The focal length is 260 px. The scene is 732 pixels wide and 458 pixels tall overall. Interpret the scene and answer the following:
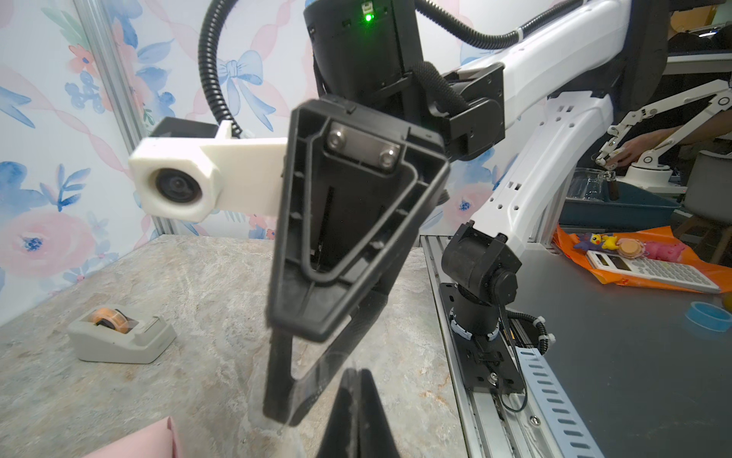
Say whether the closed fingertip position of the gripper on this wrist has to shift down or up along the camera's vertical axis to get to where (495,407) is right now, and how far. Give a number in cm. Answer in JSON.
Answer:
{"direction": "down", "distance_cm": 14.2}

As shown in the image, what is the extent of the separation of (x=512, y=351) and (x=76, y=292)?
77.4 cm

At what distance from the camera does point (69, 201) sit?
54.1 centimetres

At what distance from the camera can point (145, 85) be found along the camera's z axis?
2.011 feet

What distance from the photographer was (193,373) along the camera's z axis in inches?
13.49

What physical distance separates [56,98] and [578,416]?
3.253 feet

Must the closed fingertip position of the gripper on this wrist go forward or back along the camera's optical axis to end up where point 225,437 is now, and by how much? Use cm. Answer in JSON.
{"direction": "forward", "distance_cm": 18.2}

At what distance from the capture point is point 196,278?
530 mm

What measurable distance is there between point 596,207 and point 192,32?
41.92 inches

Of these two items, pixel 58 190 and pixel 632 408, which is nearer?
pixel 632 408

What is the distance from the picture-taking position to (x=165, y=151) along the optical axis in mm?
118

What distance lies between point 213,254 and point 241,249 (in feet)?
0.206

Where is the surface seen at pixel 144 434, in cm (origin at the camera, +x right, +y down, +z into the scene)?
(-16.8, 14.5, 19.9)

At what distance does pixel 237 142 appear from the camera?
123mm

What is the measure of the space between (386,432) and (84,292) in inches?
27.10

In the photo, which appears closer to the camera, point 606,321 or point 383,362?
point 383,362

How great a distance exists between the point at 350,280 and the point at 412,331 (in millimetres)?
360

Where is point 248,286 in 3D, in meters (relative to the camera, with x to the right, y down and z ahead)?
(-0.220, 0.096, 0.504)

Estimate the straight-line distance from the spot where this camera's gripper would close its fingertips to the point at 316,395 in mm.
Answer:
26

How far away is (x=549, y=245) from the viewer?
62.1 cm

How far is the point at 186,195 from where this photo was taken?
0.432ft

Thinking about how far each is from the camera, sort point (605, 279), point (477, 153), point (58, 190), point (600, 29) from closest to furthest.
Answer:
point (477, 153) < point (600, 29) < point (605, 279) < point (58, 190)

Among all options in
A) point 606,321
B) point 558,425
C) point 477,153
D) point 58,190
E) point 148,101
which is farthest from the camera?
point 148,101

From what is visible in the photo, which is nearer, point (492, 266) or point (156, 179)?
point (156, 179)

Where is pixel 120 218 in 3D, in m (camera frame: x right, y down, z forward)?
(-0.597, -0.037, 0.640)

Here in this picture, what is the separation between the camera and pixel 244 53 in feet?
1.839

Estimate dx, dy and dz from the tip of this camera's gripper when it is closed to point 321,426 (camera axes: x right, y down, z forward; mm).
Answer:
(-42, 147, 190)
